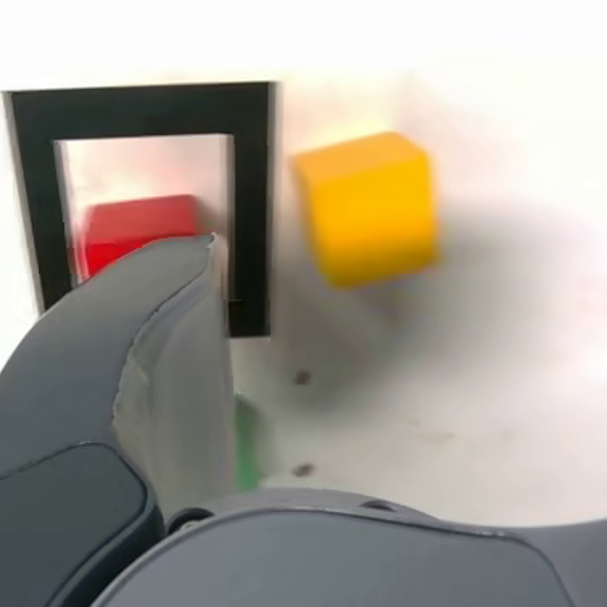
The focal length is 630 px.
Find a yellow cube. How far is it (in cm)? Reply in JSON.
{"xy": [364, 206], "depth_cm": 20.8}
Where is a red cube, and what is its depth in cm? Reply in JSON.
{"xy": [131, 232], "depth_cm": 21.5}
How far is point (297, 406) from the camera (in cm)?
29.2
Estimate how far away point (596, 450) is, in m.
0.317
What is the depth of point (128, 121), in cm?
22.8
